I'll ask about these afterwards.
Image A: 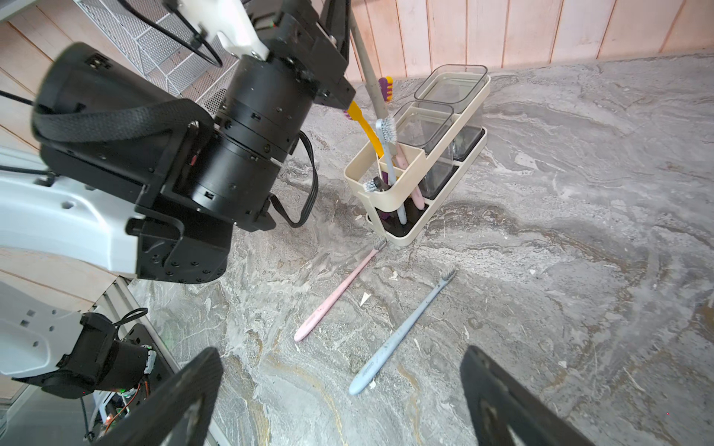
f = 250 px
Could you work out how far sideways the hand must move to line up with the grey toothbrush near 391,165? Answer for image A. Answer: right: 0.055 m
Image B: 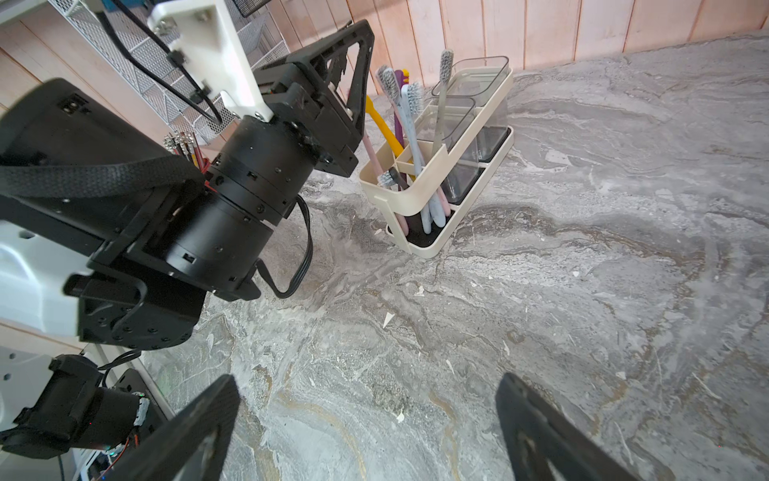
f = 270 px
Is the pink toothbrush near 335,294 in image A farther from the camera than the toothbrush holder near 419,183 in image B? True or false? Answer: true
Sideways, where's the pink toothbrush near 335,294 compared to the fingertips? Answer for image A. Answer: left: 0.013 m
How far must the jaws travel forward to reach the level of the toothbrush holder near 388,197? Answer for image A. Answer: about 0.208 m
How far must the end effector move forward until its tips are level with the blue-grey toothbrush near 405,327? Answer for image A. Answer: about 0.152 m
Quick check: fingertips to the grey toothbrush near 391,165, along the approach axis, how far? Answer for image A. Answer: about 0.228 m
